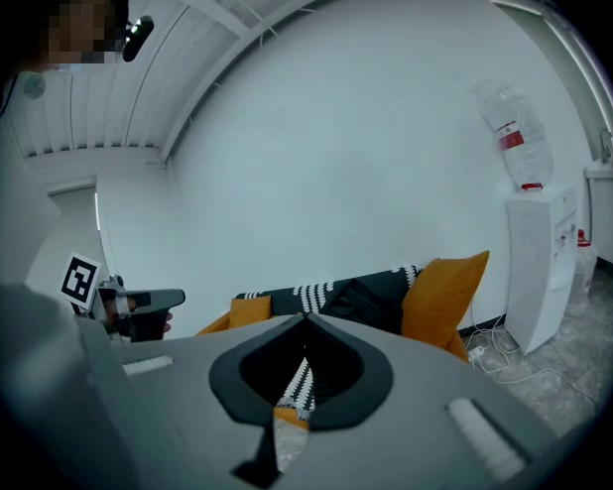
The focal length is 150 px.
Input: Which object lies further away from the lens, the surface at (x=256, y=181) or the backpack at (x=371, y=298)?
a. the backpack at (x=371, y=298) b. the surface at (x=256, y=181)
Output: b.
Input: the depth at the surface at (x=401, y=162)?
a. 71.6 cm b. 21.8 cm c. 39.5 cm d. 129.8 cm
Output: a.
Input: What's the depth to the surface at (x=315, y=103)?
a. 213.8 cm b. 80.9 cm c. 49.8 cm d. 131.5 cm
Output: b.
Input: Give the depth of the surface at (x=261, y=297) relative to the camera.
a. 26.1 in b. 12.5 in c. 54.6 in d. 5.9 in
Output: c.
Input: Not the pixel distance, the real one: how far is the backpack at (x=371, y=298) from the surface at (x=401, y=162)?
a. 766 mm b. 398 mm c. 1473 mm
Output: a.
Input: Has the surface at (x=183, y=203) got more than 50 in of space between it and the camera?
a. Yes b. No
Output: a.
